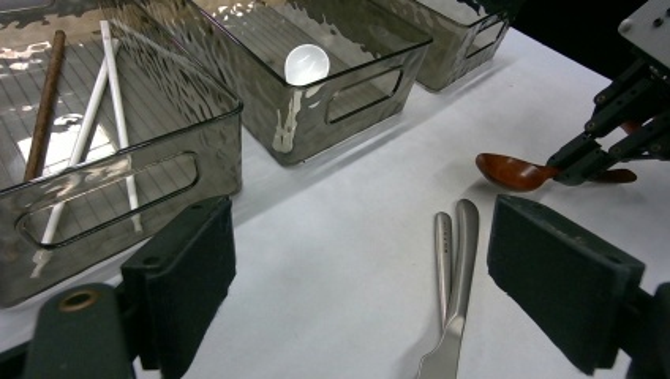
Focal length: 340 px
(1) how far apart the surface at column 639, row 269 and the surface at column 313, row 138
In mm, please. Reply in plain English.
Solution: That's roughly 223 mm.
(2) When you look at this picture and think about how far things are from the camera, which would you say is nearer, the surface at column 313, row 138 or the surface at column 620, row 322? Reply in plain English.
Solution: Looks like the surface at column 620, row 322.
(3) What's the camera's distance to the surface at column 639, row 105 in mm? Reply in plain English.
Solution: Looks like 256 mm.
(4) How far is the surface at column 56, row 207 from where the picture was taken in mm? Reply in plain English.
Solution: The surface at column 56, row 207 sits about 213 mm away.
